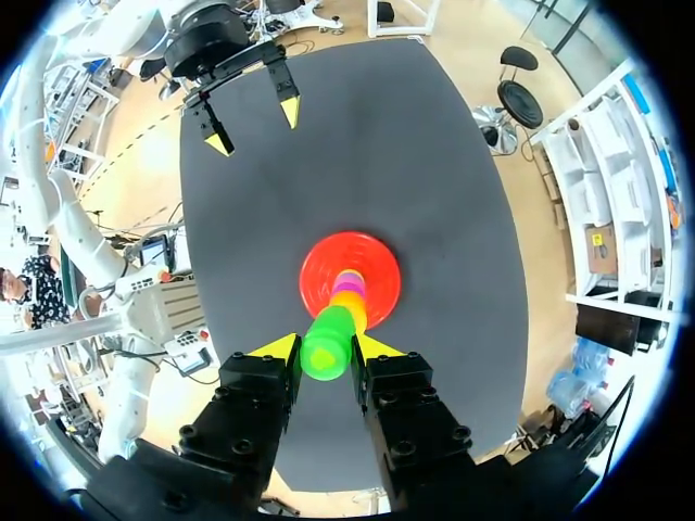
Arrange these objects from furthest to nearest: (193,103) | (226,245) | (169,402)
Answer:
(169,402) > (226,245) > (193,103)

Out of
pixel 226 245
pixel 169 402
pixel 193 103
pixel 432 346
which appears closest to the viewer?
pixel 193 103

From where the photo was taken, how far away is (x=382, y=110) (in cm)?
39.3

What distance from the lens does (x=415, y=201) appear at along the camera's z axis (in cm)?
38.3

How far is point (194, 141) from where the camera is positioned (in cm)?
44.0

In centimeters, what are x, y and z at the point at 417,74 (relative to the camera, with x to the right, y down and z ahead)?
(19.4, -41.7, 38.6)

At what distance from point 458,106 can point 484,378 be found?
1.936 ft

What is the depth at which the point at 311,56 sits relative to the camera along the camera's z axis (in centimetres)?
41.5

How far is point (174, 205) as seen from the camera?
1.270m

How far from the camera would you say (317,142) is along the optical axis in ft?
1.329

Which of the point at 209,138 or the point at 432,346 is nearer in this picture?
the point at 209,138

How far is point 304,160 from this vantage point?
0.407 metres

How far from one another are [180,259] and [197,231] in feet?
1.956

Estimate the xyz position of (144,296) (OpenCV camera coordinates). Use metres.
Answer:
(-0.492, 0.113, 0.440)

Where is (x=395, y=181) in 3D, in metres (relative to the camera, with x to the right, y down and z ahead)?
(0.110, -0.129, 0.388)

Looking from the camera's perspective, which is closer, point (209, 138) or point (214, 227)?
point (209, 138)

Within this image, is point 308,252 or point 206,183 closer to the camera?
point 308,252

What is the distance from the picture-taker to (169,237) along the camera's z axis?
87.0cm

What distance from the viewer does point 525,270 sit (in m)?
0.997

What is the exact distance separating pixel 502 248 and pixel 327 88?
49.1cm

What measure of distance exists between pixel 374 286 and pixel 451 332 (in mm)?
180

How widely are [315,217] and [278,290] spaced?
14.8cm

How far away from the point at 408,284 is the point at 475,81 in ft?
5.465
